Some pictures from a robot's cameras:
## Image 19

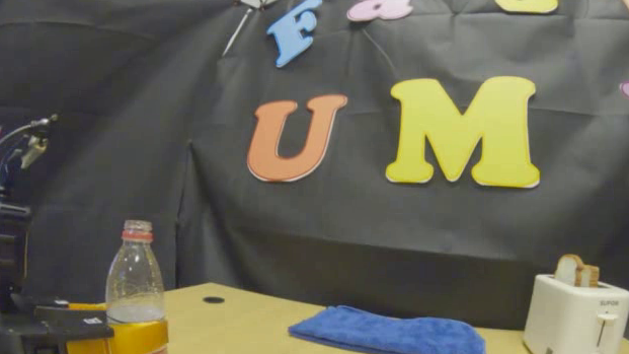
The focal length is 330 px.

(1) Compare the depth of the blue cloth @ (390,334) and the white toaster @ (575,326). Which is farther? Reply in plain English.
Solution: The blue cloth.
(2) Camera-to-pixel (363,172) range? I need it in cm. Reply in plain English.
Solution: Approximately 81.0 cm.
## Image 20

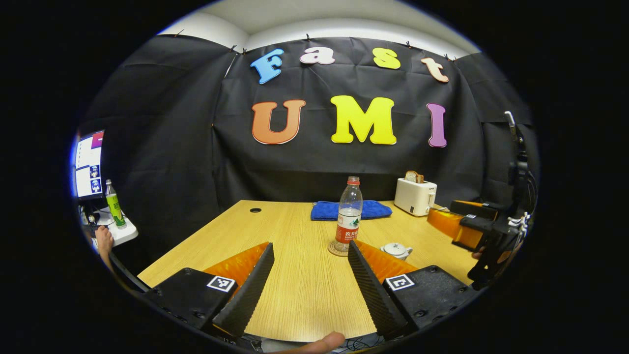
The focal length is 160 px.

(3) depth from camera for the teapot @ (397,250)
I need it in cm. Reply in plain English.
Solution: 25.5 cm, roughly.
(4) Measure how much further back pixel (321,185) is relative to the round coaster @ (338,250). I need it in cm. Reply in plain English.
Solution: Looks like 43.0 cm.
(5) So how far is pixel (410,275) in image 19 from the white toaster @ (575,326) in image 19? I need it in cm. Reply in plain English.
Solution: About 39.8 cm.
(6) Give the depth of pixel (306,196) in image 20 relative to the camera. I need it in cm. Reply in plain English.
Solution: Around 81.6 cm.
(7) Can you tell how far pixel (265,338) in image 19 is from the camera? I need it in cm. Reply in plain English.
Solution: It's 50.8 cm away.
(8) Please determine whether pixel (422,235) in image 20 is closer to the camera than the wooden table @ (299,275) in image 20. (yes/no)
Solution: no
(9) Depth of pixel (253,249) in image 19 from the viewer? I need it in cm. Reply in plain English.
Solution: 90.7 cm.
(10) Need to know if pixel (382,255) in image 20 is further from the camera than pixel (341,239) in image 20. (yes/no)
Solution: no
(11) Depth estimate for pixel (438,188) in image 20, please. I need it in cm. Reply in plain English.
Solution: Approximately 68.3 cm.
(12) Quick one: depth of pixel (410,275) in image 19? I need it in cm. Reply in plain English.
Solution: Approximately 66.6 cm.
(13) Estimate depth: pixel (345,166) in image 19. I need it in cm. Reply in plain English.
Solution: Somewhere near 84.6 cm.
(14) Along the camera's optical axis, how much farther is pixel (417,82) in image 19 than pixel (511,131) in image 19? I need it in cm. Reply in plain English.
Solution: Close to 17.7 cm.
